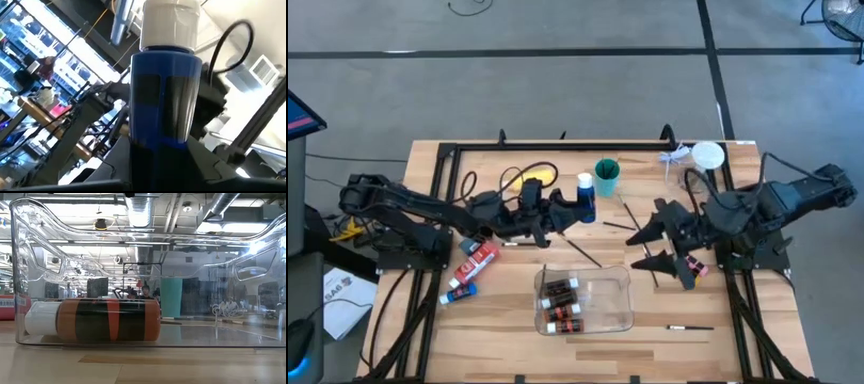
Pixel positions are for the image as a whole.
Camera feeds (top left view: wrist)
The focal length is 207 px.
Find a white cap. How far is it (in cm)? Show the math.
Location: (170, 21)
Opposite edges: (141, 22), (197, 24)
Size in the image = √((197 − 141)² + (24 − 22)²) = 56 px
Real size ≈ 2.4 cm
Depth = focal length × real size / size in the image = 207 × 2.4 / 56 = 8.9 cm
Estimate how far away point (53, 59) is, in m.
3.71
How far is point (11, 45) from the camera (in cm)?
355.8
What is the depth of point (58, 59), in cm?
374.8
